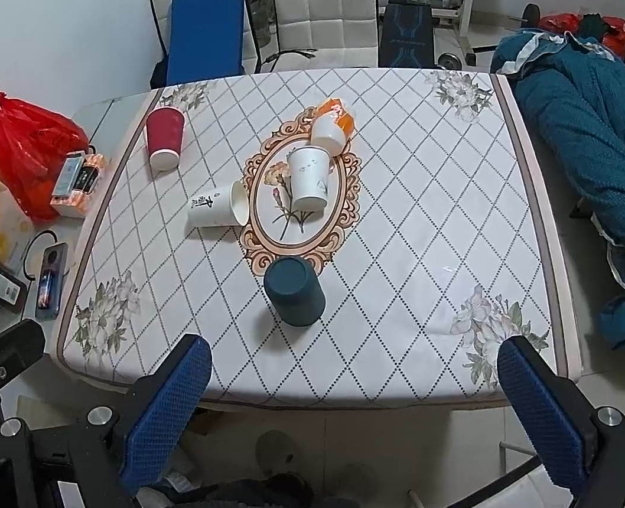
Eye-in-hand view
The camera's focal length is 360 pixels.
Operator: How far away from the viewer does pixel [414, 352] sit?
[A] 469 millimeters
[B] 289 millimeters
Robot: A
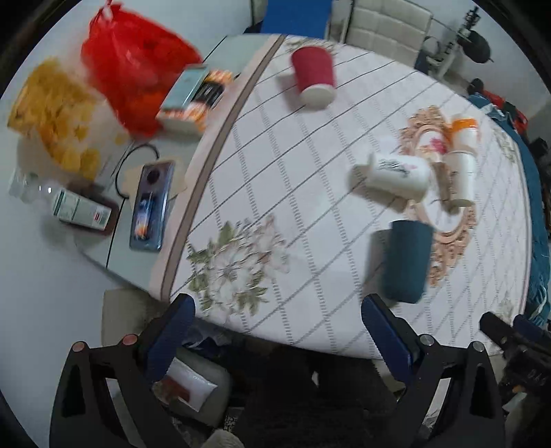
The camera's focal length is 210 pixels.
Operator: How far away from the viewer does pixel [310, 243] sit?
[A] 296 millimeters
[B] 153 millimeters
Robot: A
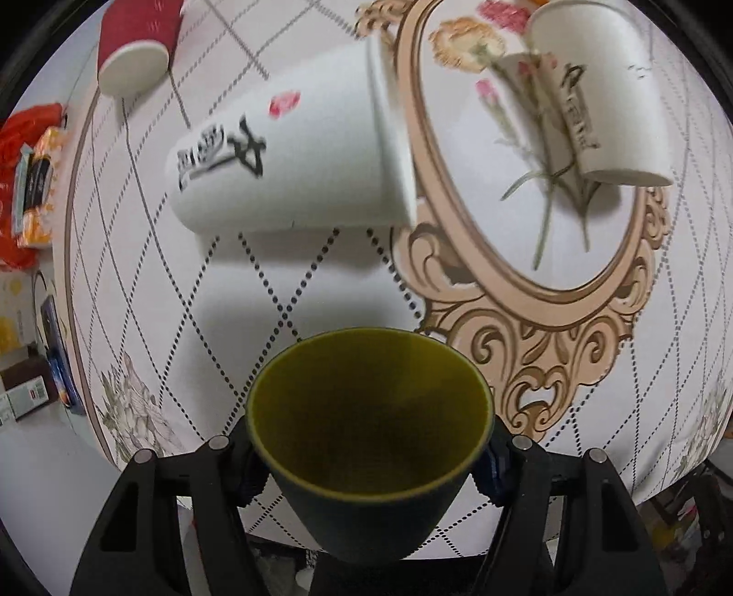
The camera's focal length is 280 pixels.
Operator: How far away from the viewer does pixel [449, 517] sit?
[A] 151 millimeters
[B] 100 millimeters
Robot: A
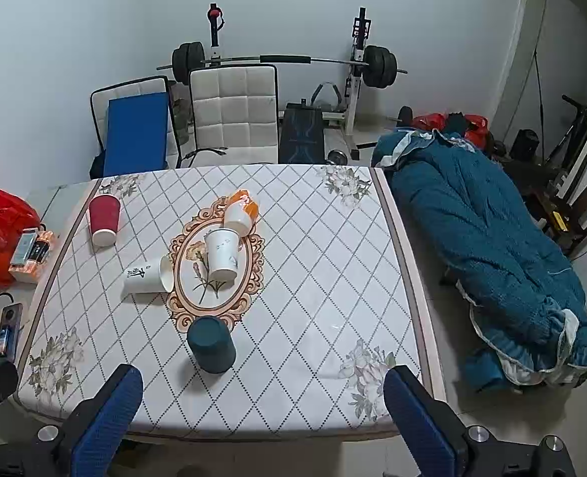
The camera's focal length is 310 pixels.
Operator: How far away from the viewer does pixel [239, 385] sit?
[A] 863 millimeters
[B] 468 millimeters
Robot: B
